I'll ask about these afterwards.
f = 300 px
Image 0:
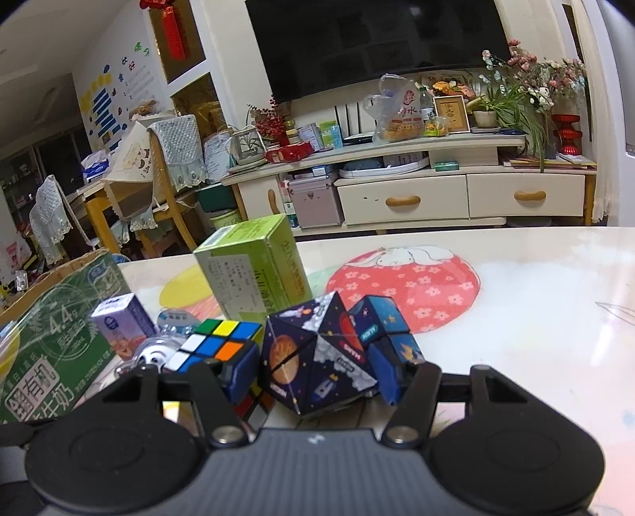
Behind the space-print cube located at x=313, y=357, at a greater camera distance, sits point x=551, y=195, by 67.7 cm.
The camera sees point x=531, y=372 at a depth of 13.0 cm.
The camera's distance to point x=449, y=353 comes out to 16.6 cm.
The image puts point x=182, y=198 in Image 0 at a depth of 140.0 cm.
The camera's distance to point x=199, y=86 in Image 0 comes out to 134.0 cm.
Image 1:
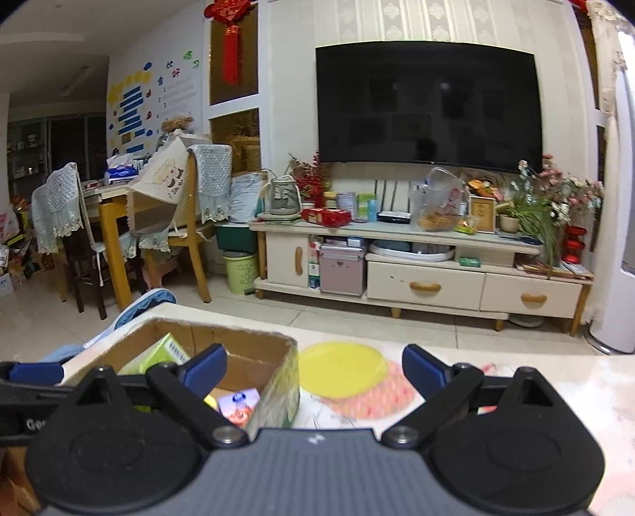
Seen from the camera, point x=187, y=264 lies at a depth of 185.6 cm.
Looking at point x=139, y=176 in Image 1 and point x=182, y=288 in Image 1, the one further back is point x=182, y=288 in Image 1.
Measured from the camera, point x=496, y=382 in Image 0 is 7.4 cm away.
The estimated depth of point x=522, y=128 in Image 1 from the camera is 97.9 cm.
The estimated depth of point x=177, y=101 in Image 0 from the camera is 143.0 cm.
